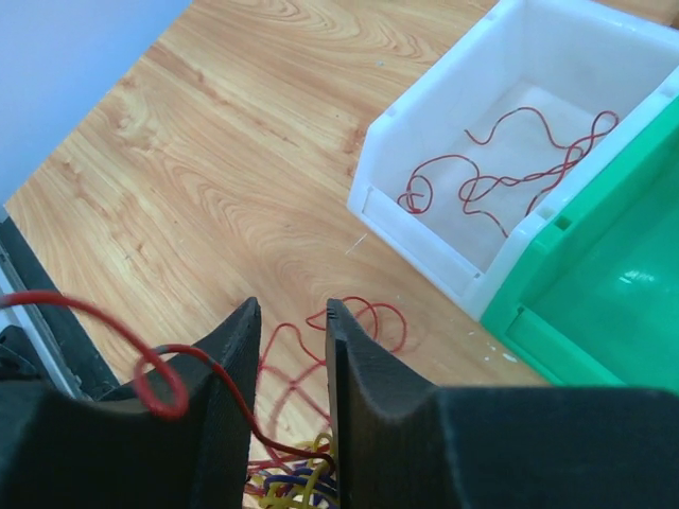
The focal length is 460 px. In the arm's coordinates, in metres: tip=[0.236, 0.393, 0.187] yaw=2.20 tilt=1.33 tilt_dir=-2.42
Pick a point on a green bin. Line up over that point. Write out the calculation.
Green bin: pixel (627, 306)
Going straight down, the gripper lands at: (395, 391)
Gap right in the picture ≈ 0.142 m
Gap up in the picture ≈ 0.040 m
Picture right, in the arm's axes = (cos(yaw), sin(yaw)) = (cos(2.20), sin(2.20)) = (-0.589, 0.808)
Picture up, in the arm's axes = (-sin(yaw), cos(yaw)) = (-0.808, -0.589)
Move = gap right × picture right + gap up × picture up = 0.142 × (-0.589, 0.808) + 0.040 × (-0.808, -0.589) = (-0.116, 0.091) m
Goal = tip + move = (0.236, 0.393) + (-0.116, 0.091) = (0.120, 0.484) m
Distance to move = √((-0.116)² + 0.091²) = 0.147 m
Lined up before the move (within 0.02 m)? 0.147 ≥ 0.02, so no
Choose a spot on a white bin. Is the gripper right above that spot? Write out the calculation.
White bin: pixel (566, 57)
Going straight down, the gripper lands at: (395, 391)
Gap right in the picture ≈ 0.137 m
Gap up in the picture ≈ 0.198 m
Picture right, in the arm's axes = (cos(yaw), sin(yaw)) = (cos(2.20), sin(2.20)) = (-0.589, 0.808)
Picture up, in the arm's axes = (-sin(yaw), cos(yaw)) = (-0.808, -0.589)
Move = gap right × picture right + gap up × picture up = 0.137 × (-0.589, 0.808) + 0.198 × (-0.808, -0.589) = (-0.241, -0.006) m
Goal = tip + move = (0.236, 0.393) + (-0.241, -0.006) = (-0.005, 0.387) m
Distance to move = √((-0.241)² + (-0.006)²) = 0.241 m
Lined up (within 0.02 m)? 0.241 ≥ 0.02, so no
